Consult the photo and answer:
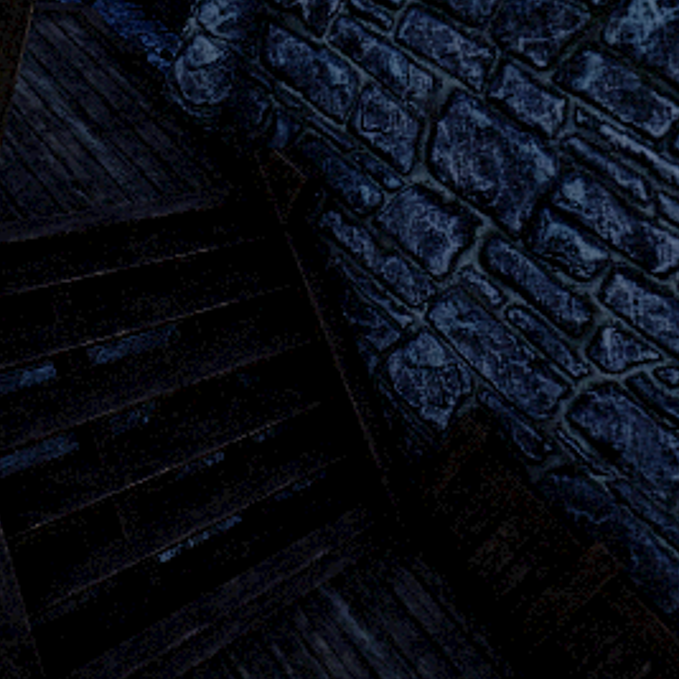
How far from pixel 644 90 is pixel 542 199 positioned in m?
0.80

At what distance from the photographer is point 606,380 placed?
16.5 ft

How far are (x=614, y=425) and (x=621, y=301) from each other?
71cm

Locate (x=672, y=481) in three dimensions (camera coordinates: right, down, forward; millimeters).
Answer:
(1681, 674, 4962)

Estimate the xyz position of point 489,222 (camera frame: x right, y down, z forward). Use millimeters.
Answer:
(868, -753, 5166)

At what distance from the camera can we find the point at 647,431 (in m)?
4.96

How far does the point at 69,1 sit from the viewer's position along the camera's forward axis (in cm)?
742

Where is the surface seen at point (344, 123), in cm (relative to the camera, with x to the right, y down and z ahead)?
(2, -153, 562)

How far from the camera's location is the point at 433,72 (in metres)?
5.10

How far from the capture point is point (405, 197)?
216 inches

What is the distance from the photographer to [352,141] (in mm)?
5619

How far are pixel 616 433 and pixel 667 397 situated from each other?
37 cm

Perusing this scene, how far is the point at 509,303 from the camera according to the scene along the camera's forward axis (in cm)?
524

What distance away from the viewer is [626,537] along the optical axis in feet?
17.1

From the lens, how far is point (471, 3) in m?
4.83

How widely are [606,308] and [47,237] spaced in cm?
321
